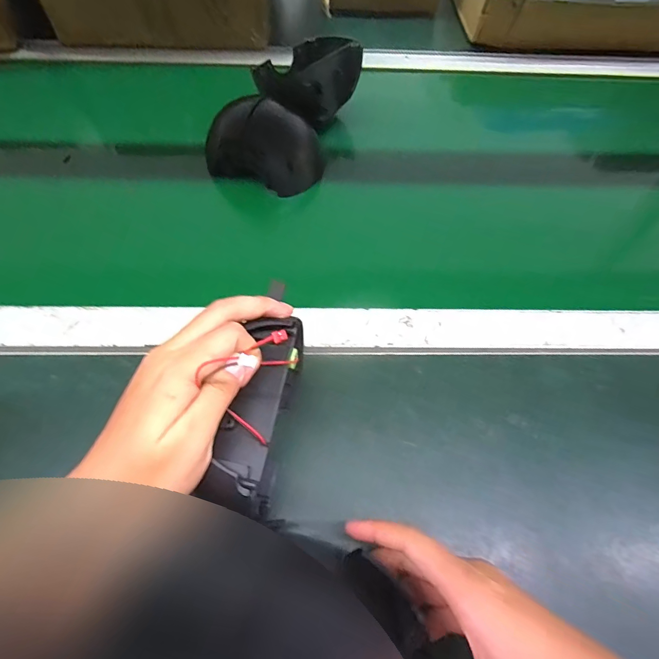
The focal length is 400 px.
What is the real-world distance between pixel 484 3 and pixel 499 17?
33 millimetres

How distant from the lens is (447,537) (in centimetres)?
27.5

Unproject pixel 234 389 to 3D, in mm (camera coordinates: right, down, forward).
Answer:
(-53, 33, 218)

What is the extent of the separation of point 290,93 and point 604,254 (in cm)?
52.1

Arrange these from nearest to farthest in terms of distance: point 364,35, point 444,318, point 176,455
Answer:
point 176,455, point 444,318, point 364,35

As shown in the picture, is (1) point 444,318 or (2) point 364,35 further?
(2) point 364,35

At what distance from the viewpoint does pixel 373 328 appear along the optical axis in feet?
1.142

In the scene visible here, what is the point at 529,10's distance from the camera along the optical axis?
21.61 inches

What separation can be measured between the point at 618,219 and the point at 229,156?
0.549 metres

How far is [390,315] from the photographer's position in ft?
1.167

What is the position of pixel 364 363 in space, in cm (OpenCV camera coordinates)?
(3.0, 2.9, 33.5)

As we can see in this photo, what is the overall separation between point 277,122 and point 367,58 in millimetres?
268

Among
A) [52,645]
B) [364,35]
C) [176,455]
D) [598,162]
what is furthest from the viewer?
[598,162]

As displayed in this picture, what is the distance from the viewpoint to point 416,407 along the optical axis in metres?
0.319

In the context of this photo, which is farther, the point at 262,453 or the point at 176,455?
the point at 262,453

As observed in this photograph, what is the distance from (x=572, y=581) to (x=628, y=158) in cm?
78.7

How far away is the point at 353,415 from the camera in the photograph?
0.313 metres

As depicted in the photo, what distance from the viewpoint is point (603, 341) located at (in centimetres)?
34.9

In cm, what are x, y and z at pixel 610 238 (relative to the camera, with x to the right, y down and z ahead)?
(42.5, -13.8, 59.7)

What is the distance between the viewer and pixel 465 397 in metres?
0.323

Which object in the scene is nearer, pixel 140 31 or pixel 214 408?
pixel 214 408

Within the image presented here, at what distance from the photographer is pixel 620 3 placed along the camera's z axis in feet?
1.744

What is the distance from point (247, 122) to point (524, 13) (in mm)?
453
